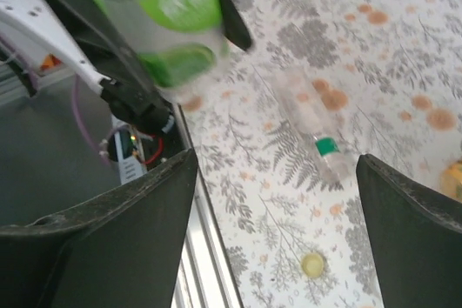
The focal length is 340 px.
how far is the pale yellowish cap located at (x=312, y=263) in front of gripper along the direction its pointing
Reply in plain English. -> The along-axis distance from the fingertips to the pale yellowish cap located at (x=312, y=263) works out to 6.0 cm.
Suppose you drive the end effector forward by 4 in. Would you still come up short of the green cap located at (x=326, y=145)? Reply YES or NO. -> YES.
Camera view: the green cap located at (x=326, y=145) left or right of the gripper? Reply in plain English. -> In the photo, the green cap located at (x=326, y=145) is found to the right of the gripper.
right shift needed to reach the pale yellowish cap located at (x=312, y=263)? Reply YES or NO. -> YES.
